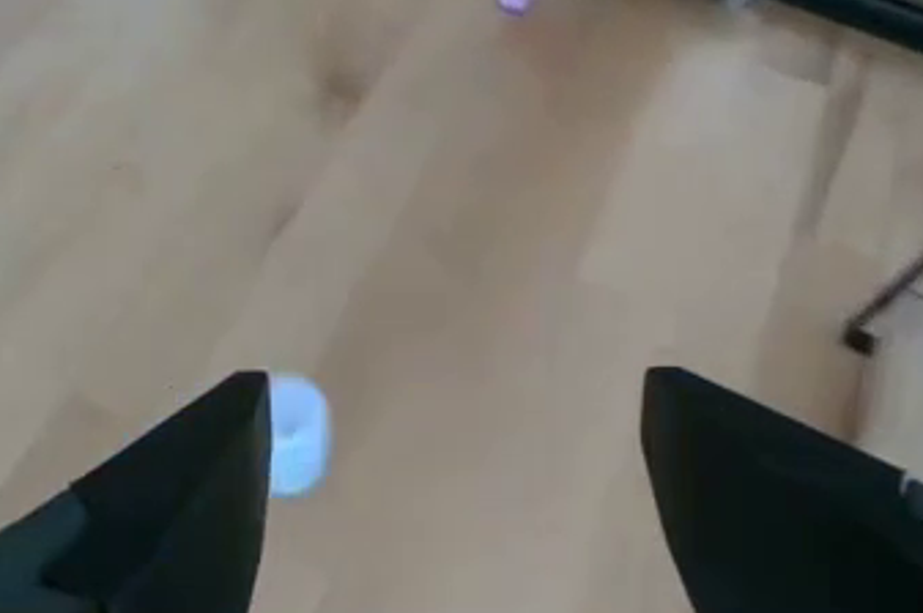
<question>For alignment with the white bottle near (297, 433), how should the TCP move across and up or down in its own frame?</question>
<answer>4.5 cm left, 12.1 cm down</answer>
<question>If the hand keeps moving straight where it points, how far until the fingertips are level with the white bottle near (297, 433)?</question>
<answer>19.0 cm</answer>
